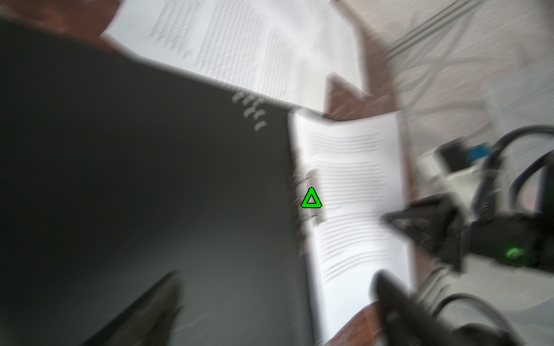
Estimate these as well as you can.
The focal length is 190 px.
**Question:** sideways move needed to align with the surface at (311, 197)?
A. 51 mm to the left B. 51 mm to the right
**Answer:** B.

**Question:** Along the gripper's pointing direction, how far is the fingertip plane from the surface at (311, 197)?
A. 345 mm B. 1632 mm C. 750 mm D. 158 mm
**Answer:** D.

